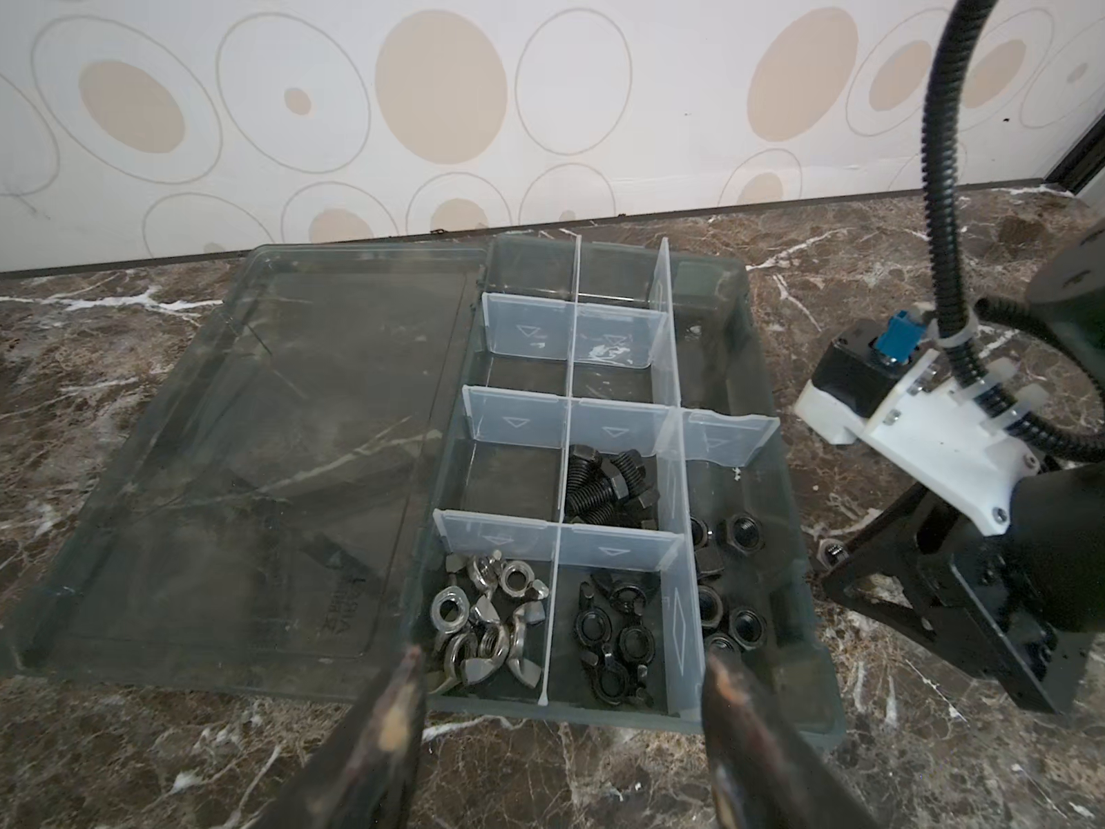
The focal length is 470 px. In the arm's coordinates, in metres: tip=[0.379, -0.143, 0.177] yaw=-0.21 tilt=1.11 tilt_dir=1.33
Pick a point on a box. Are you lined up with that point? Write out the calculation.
Box: pixel (621, 718)
Spot straight below the gripper: (541, 737)
Offset right in the image ≈ 0.032 m
Offset up in the image ≈ 0.004 m
Image right, in the arm's axes = (cos(yaw), sin(yaw)) = (cos(-0.21), sin(-0.21)) = (0.978, -0.208)
Image up, in the arm's axes = (-sin(yaw), cos(yaw)) = (0.208, 0.978)
Move = offset right × image right + offset up × image up = 0.032 × (0.978, -0.208) + 0.004 × (0.208, 0.978) = (0.032, -0.003) m
Goal = tip + move = (0.379, -0.143) + (0.032, -0.003) = (0.411, -0.146) m
Length of the move = √(0.032² + (-0.003)²) = 0.032 m
Lined up (within 0.02 m)? 0.032 ≥ 0.02, so no
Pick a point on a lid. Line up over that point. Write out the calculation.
Lid: pixel (248, 465)
Spot straight below the gripper: (541, 737)
Offset right in the image ≈ -0.191 m
Offset up in the image ≈ 0.135 m
Image right, in the arm's axes = (cos(yaw), sin(yaw)) = (cos(-0.21), sin(-0.21)) = (0.978, -0.208)
Image up, in the arm's axes = (-sin(yaw), cos(yaw)) = (0.208, 0.978)
Move = offset right × image right + offset up × image up = -0.191 × (0.978, -0.208) + 0.135 × (0.208, 0.978) = (-0.159, 0.172) m
Goal = tip + move = (0.379, -0.143) + (-0.159, 0.172) = (0.220, 0.029) m
Length of the move = √((-0.159)² + 0.172²) = 0.234 m
Already lined up (within 0.02 m)? 0.234 ≥ 0.02, so no
